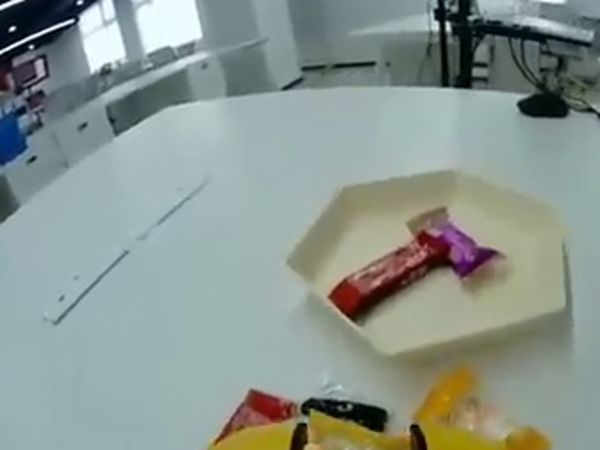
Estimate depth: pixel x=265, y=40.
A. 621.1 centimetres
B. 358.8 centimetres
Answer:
B.
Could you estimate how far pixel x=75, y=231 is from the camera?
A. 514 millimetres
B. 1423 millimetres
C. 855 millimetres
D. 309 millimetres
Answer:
A.
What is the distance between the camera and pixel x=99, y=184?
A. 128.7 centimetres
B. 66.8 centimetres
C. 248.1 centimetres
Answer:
B.
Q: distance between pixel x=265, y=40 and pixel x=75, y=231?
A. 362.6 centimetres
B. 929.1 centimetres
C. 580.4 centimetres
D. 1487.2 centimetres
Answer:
A.
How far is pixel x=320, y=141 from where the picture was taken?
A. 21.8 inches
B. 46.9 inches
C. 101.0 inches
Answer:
A.
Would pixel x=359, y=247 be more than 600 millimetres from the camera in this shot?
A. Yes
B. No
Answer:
B.
